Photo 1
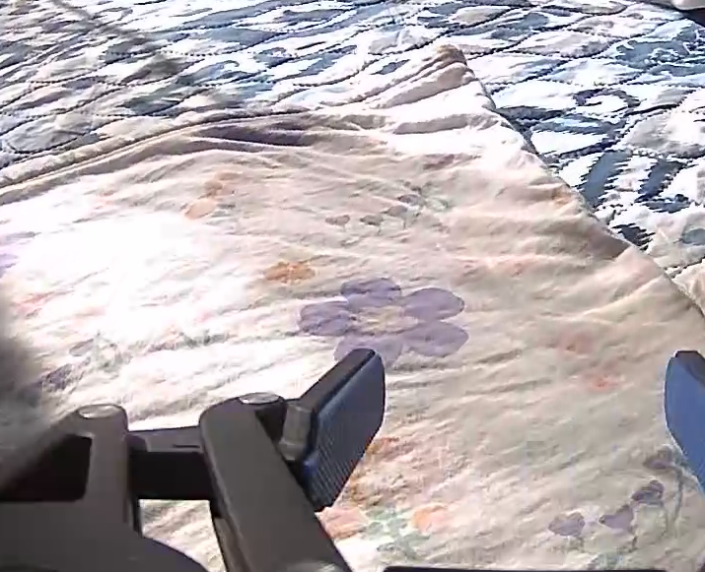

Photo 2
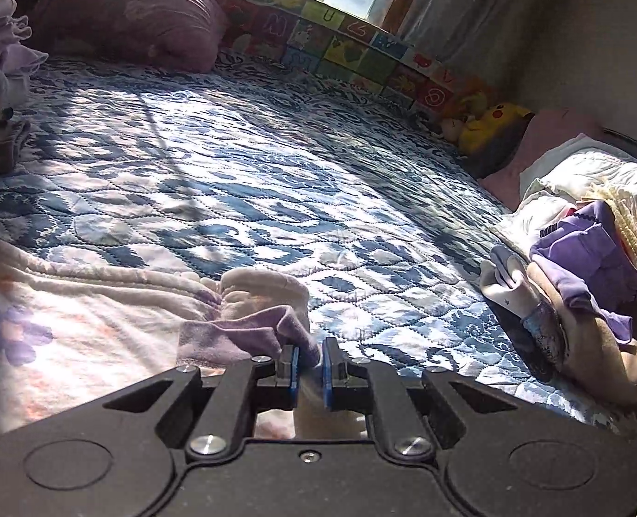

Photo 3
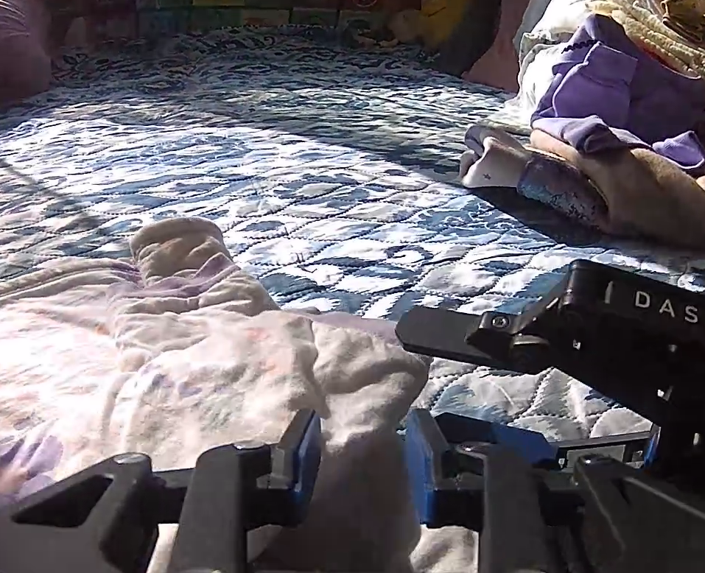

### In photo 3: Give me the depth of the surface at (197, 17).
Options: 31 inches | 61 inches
61 inches

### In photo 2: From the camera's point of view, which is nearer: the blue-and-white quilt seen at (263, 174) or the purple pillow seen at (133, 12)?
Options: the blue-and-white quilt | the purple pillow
the blue-and-white quilt

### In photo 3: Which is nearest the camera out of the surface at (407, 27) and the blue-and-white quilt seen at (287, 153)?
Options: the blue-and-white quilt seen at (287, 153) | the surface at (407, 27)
the blue-and-white quilt seen at (287, 153)

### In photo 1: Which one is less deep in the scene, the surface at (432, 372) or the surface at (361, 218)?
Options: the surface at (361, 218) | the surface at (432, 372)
the surface at (432, 372)

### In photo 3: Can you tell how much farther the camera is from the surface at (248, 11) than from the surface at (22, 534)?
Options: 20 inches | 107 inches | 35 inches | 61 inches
61 inches

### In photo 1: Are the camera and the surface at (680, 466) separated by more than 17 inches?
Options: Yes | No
No

